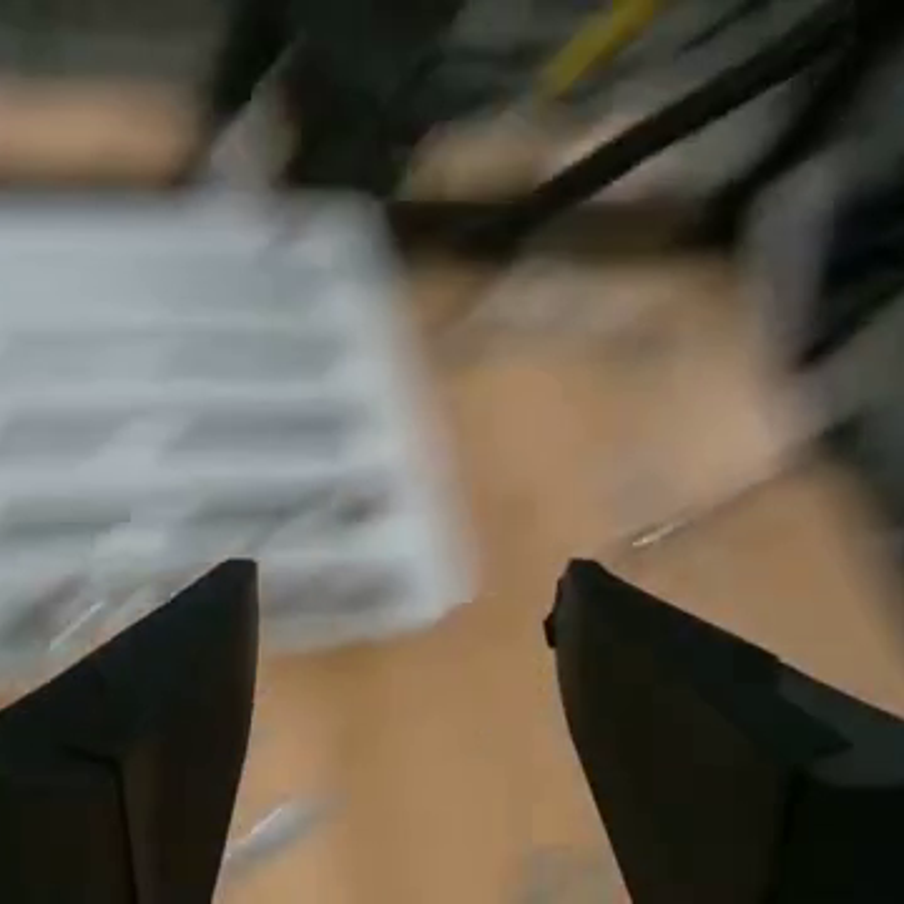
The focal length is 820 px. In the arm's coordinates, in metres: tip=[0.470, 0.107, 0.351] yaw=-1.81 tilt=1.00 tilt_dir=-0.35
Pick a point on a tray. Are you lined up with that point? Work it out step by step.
Tray: at (31, 453)
Spot straight below the gripper: below the picture
Error right in the picture ≈ -0.138 m
Error up in the picture ≈ 0.228 m
Picture right, in the arm's axes = (cos(yaw), sin(yaw)) = (cos(-1.81), sin(-1.81)) = (-0.237, -0.972)
Picture up, in the arm's axes = (-sin(yaw), cos(yaw)) = (0.972, -0.237)
Move = error right × picture right + error up × picture up = -0.138 × (-0.237, -0.972) + 0.228 × (0.972, -0.237) = (0.254, 0.080) m
New position = tip + move = (0.470, 0.107) + (0.254, 0.080) = (0.724, 0.187) m
Distance to move = √(0.254² + 0.080²) = 0.266 m
Lined up (within 0.02 m)? 0.266 ≥ 0.02, so no
